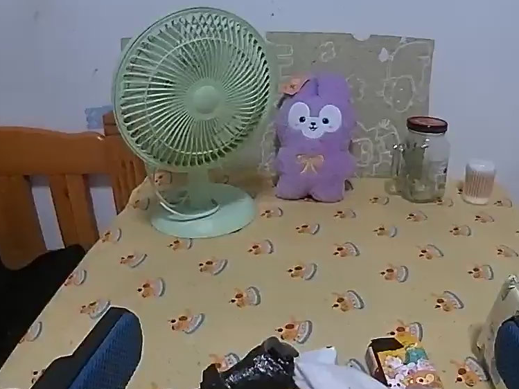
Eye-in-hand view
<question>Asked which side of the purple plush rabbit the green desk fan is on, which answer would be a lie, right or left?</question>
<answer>right</answer>
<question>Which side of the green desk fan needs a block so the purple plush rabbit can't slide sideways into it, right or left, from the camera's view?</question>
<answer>right</answer>
